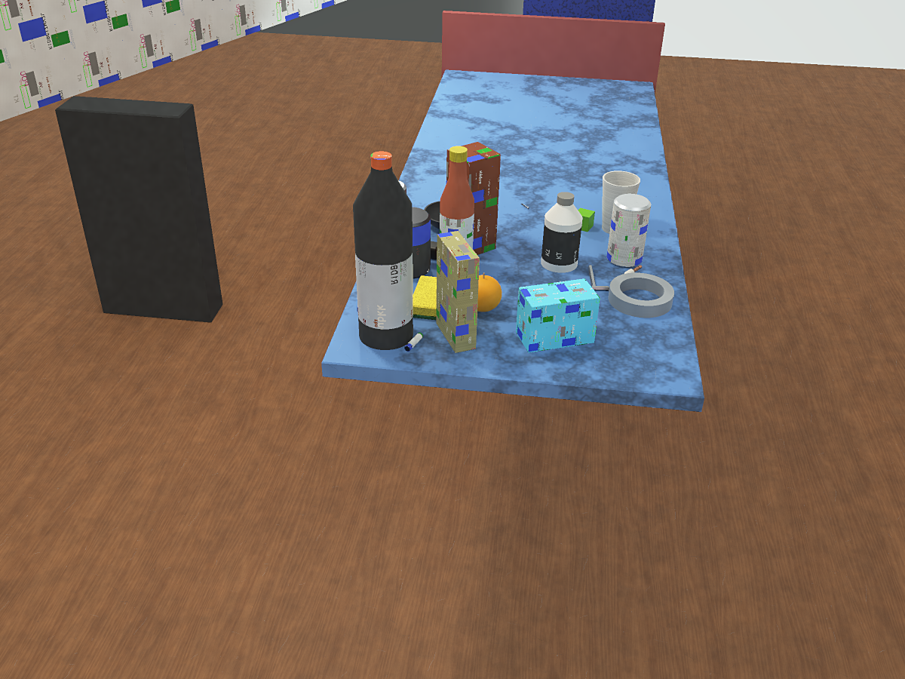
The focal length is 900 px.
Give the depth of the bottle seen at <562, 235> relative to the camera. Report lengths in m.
roughly 1.61 m
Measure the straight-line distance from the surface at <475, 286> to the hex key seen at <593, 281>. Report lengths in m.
roughly 0.32 m
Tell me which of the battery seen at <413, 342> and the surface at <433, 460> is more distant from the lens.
the surface at <433, 460>
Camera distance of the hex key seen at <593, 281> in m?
roughly 1.61 m
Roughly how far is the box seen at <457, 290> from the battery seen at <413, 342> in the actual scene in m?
roughly 0.13 m
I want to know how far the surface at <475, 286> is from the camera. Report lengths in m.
roughly 1.38 m
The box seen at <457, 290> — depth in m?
roughly 1.37 m
